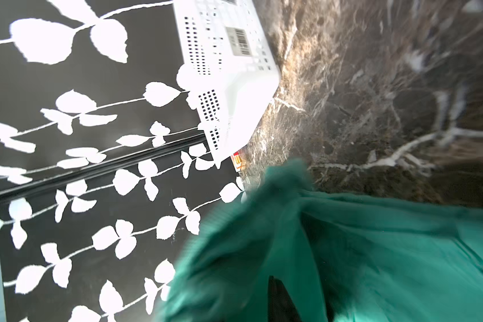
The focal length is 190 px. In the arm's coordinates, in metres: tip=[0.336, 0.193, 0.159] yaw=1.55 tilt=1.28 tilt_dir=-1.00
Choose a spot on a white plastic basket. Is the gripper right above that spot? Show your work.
White plastic basket: pixel (222, 39)
Where the gripper would land: (466, 189)
Gap right in the image: about -0.253 m
Gap up in the image: about -0.018 m (as if seen from straight overhead; perspective puts the point's pixel above the landing spot)
Image right, in the arm's axes = (cos(yaw), sin(yaw)) = (cos(1.55), sin(1.55)) = (0.021, 1.000)
Image up, in the arm's axes = (-sin(yaw), cos(yaw)) = (-1.000, 0.021)
Move = gap right * image right + gap up * image up = -0.253 * (0.021, 1.000) + (-0.018) * (-1.000, 0.021) = (0.013, -0.253) m
New position = tip + move = (0.336, 0.193) + (0.013, -0.253) = (0.349, -0.060) m
Distance to move = sqrt(0.013^2 + (-0.253)^2) = 0.253 m
Lined up (within 0.02 m)? 0.253 >= 0.02, so no
